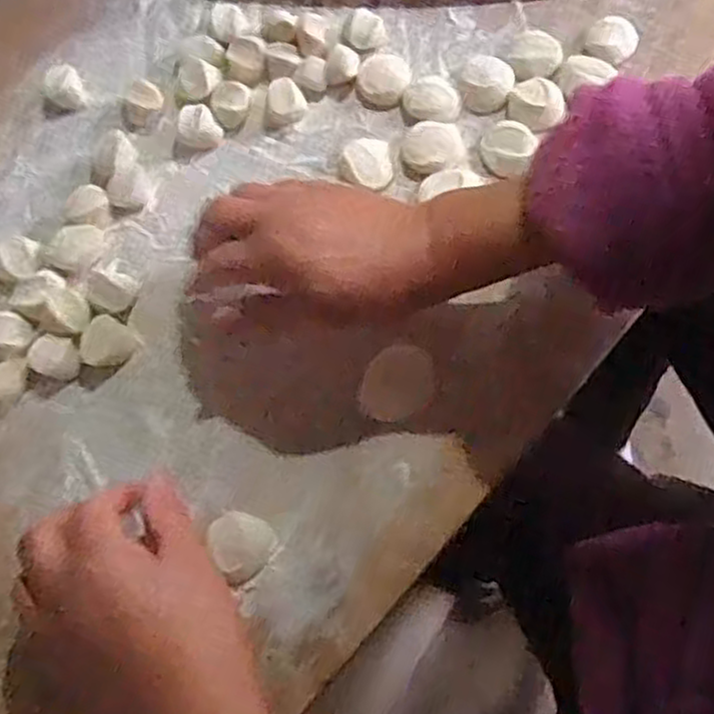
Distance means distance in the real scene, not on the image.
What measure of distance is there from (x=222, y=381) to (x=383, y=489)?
11.2 cm

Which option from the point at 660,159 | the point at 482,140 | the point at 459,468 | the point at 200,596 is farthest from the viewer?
the point at 482,140

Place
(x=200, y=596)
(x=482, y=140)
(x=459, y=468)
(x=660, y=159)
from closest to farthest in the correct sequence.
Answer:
(x=660, y=159) < (x=200, y=596) < (x=459, y=468) < (x=482, y=140)

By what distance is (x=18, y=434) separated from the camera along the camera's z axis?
44.5 centimetres

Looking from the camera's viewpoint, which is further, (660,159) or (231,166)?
(231,166)

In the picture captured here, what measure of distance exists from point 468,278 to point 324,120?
17.8cm

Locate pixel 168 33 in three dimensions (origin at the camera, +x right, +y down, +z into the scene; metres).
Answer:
(-0.129, -0.221, 0.502)

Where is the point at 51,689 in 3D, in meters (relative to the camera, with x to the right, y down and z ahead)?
(-0.137, 0.148, 0.363)

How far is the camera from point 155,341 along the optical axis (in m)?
0.45

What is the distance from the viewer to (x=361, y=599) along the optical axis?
410 mm

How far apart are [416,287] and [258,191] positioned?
102 millimetres

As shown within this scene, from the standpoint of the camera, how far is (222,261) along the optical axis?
1.283ft

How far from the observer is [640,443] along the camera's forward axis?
106.2 centimetres

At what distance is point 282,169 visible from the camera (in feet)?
1.56

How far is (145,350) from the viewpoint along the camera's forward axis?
17.73 inches

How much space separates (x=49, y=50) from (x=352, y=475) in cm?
35.2

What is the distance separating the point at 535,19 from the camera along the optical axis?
48.0 cm

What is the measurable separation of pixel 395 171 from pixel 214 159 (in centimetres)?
11.6

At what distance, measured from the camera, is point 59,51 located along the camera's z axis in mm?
502

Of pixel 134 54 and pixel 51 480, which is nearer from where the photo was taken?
pixel 51 480

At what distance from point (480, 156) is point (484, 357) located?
0.424ft

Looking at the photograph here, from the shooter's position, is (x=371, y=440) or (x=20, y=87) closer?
(x=371, y=440)

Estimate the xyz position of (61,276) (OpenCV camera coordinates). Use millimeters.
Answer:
(-176, -49, 458)
